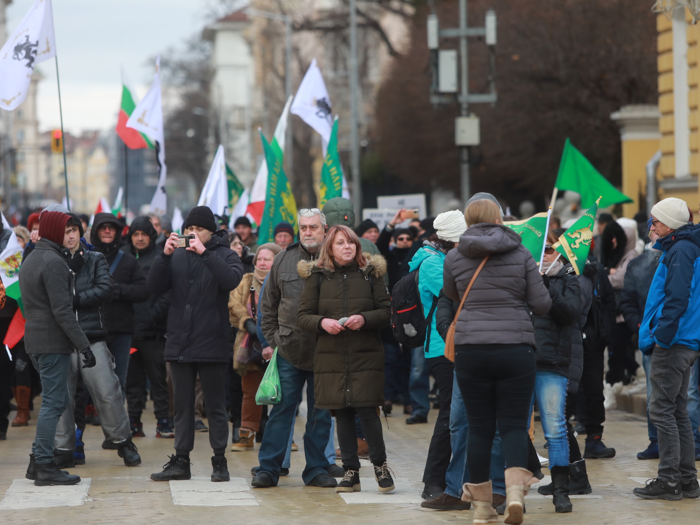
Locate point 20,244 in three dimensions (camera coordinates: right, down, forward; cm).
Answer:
(-352, -19, 2344)

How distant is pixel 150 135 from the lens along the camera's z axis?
2823cm

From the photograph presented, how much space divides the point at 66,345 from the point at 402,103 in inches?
2369

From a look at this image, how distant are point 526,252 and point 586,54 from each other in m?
41.9

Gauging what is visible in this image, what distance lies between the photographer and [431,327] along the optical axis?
14.4 m

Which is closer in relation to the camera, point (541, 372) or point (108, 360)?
point (541, 372)

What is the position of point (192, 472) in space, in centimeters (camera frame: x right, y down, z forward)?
(-122, 163, 1701)

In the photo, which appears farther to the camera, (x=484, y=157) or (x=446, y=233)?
(x=484, y=157)

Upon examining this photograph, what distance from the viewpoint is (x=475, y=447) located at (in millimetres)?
12754

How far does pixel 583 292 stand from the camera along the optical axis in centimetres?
1528

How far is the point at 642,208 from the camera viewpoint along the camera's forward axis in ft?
144

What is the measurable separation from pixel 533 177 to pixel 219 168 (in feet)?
118

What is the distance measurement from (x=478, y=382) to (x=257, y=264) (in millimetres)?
6465

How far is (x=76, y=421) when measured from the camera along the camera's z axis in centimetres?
1876

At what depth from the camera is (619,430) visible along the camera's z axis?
69.1 feet

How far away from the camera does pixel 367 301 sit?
14.9 meters

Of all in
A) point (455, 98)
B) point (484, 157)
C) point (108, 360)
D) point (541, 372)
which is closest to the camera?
point (541, 372)

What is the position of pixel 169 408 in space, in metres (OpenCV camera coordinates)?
(-1.86, 1.51, 22.61)

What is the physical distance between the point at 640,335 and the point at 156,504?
3.57 m

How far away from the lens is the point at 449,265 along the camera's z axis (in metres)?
13.0

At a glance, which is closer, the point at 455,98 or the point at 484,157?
the point at 455,98

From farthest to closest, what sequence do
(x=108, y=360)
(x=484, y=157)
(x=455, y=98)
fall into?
(x=484, y=157), (x=455, y=98), (x=108, y=360)

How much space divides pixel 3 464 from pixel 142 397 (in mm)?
3824
